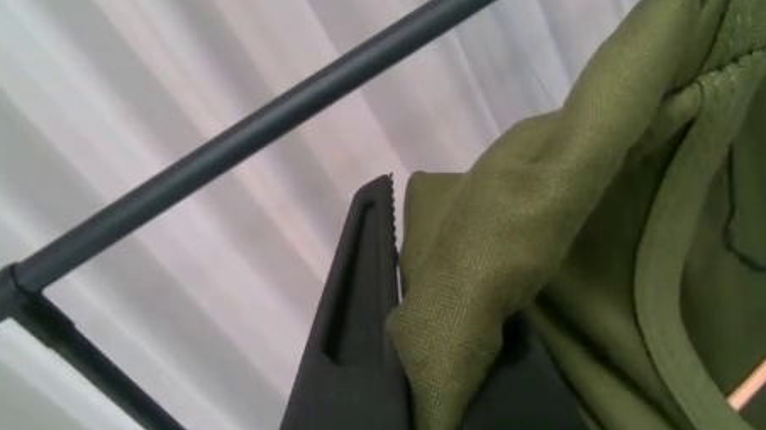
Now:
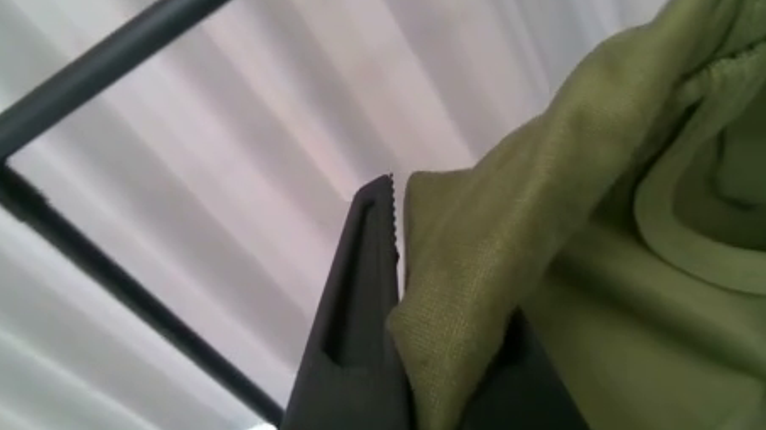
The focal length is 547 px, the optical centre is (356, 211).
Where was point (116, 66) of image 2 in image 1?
[152, 208]
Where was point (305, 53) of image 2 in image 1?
[295, 154]
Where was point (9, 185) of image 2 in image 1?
[41, 315]
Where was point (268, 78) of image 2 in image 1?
[259, 177]
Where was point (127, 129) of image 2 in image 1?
hidden
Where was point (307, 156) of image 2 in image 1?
[295, 250]
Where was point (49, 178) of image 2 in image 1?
hidden
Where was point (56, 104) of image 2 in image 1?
[95, 241]
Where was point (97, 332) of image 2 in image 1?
out of view
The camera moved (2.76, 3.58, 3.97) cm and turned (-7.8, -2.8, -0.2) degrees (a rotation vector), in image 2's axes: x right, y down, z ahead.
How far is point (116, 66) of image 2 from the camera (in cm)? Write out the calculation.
Same point in image 1: (152, 208)
Lens distortion: small
Without the rotation = (152, 208) rotated by (7.8, 2.8, 0.2) degrees = (180, 133)
Shift in y = 133 - 66 = 67 px
Pixels from centre = 133 - 211 = -78 px
Depth = (focal length × move down - pixels from centre × move ahead) / shift = (547 × 3.58 - (-78) × 3.97) / 67 = (1958.26 - (-309.66)) / 67 = 2267.92 / 67 = 33.8 cm
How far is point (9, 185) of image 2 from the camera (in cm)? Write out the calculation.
Same point in image 1: (41, 315)
Lens distortion: small
Without the rotation = (41, 315) rotated by (7.8, 2.8, 0.2) degrees = (80, 237)
Shift in x = 80 - 9 = 71 px
Pixels from centre = 80 - 356 = -276 px
Depth = (focal length × move right - pixels from centre × move ahead) / shift = (547 × 2.76 - (-276) × 3.97) / 71 = (1509.72 - (-1095.72)) / 71 = 2605.44 / 71 = 36.7 cm
